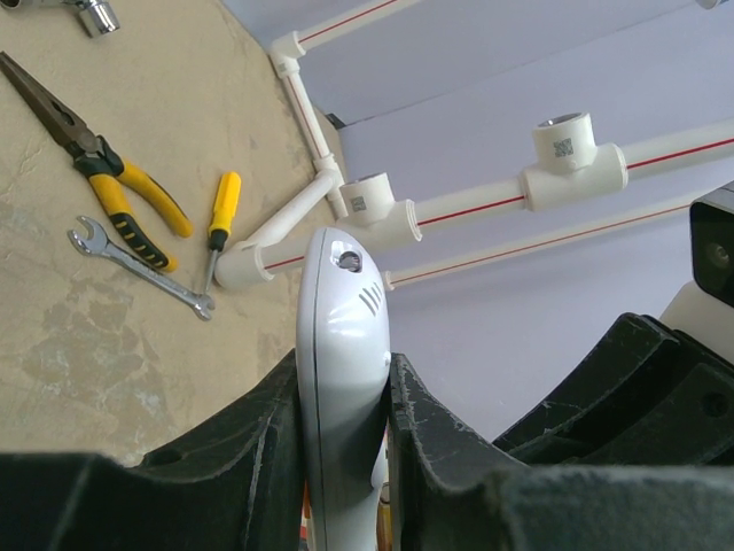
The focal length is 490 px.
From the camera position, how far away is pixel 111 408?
0.980ft

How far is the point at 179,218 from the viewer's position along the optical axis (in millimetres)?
387

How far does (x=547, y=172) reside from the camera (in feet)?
1.087

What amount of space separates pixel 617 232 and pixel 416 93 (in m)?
0.433

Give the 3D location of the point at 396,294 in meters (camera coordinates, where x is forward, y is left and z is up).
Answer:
(0.899, -0.054, -0.035)

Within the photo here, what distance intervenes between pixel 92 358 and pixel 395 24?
0.644 meters

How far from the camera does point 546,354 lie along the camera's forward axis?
79.3 centimetres

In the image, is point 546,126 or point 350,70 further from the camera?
point 350,70

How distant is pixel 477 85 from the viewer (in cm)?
91.7

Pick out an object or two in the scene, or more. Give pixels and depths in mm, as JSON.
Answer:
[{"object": "spanner", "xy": [141, 266], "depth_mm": 351}, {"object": "white remote control", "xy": [341, 346], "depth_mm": 98}, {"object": "screwdriver", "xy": [220, 212], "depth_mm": 452}]

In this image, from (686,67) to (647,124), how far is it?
112mm

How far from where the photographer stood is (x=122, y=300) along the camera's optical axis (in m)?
0.330

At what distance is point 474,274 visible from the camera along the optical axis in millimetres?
856

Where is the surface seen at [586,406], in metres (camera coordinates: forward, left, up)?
(0.172, -0.078, -0.047)

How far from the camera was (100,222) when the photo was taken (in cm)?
32.8

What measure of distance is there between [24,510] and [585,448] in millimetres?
176

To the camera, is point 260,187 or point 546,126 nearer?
point 546,126

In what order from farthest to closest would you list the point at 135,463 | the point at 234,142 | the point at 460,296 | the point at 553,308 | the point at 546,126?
1. the point at 460,296
2. the point at 553,308
3. the point at 234,142
4. the point at 546,126
5. the point at 135,463
